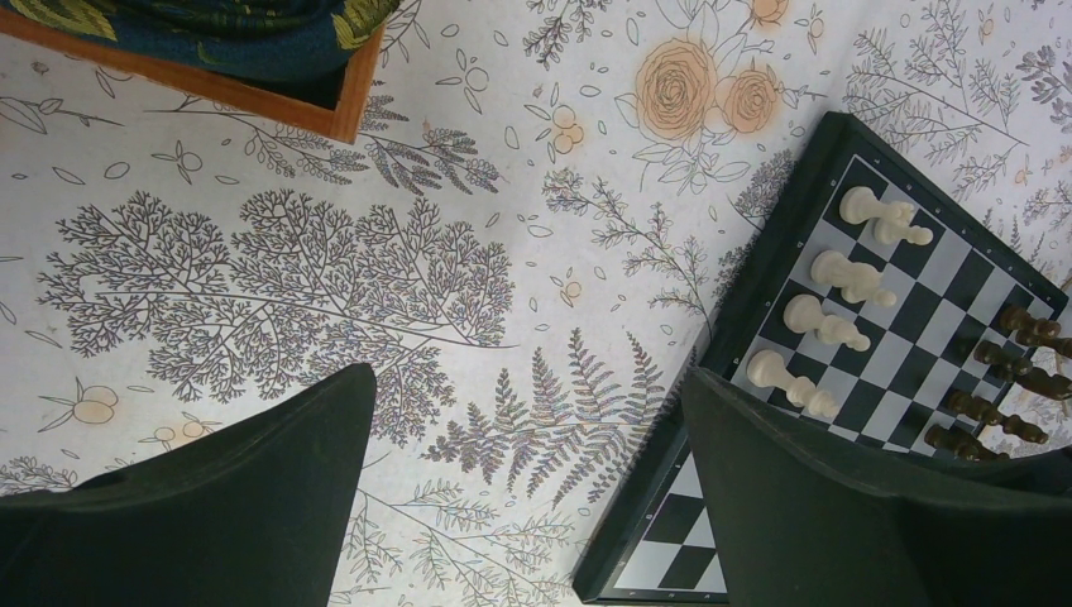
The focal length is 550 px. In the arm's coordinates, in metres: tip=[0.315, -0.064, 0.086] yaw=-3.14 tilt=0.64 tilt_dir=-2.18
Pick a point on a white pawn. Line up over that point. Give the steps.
White pawn: at (836, 329)
Where the gripper would land: (454, 291)
Gap right in the image ≈ 0.190 m
Gap up in the image ≈ -0.036 m
Image right, in the arm's axes = (cos(yaw), sin(yaw)) = (cos(-3.14), sin(-3.14)) = (-1.000, -0.002)
Image up, in the arm's axes = (-sin(yaw), cos(yaw)) = (0.002, -1.000)
Move = gap right · image right + gap up · image up = 0.190 · (-1.000, -0.002) + (-0.036) · (0.002, -1.000) = (-0.190, 0.036) m
Target = tip + move = (0.315, -0.064) + (-0.190, 0.036) = (0.125, -0.028) m
Distance to move = √((-0.190)² + 0.036²) = 0.193 m
Lined up before the move (within 0.02 m)? 0.193 ≥ 0.02, so no
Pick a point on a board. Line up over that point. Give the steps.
Board: at (958, 278)
Where the gripper would land: (454, 291)
Gap right in the image ≈ 0.297 m
Gap up in the image ≈ -0.023 m, ignoring height (the point only appears above the landing spot because of the viewpoint)
Image right, in the arm's axes = (cos(yaw), sin(yaw)) = (cos(-3.14), sin(-3.14)) = (-1.000, -0.002)
Image up, in the arm's axes = (-sin(yaw), cos(yaw)) = (0.002, -1.000)
Move = gap right · image right + gap up · image up = 0.297 · (-1.000, -0.002) + (-0.023) · (0.002, -1.000) = (-0.297, 0.022) m
Target = tip + move = (0.315, -0.064) + (-0.297, 0.022) = (0.018, -0.042) m
Distance to move = √((-0.297)² + 0.022²) = 0.298 m
Lined up before the move (within 0.02 m)? 0.298 ≥ 0.02, so no
